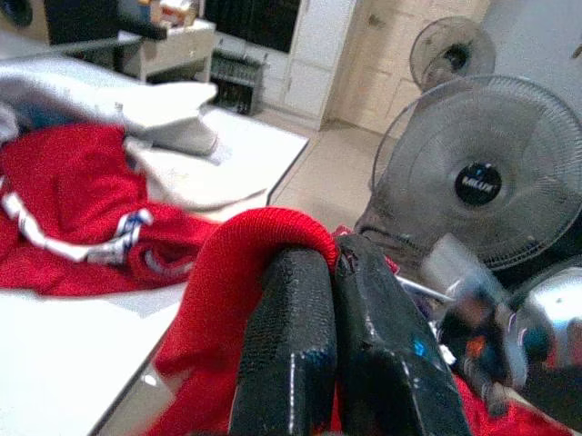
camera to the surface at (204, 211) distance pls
Roughly 0.532 metres from the viewpoint.
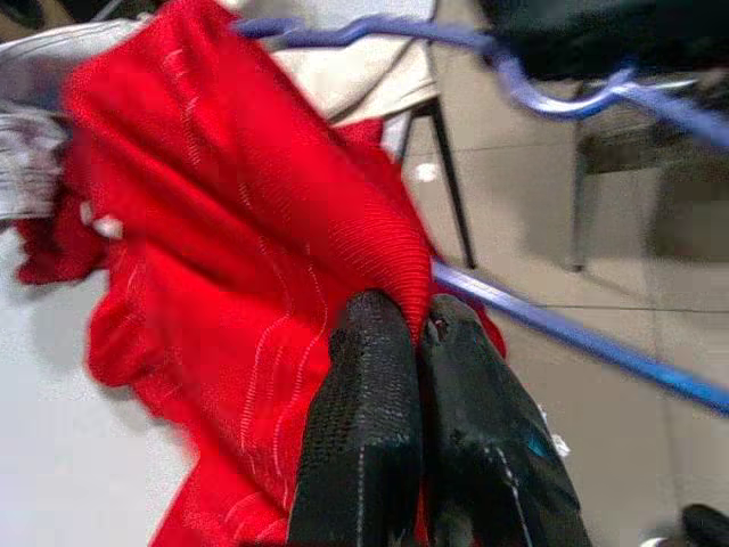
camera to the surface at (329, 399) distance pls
Roughly 0.065 metres from the viewpoint.
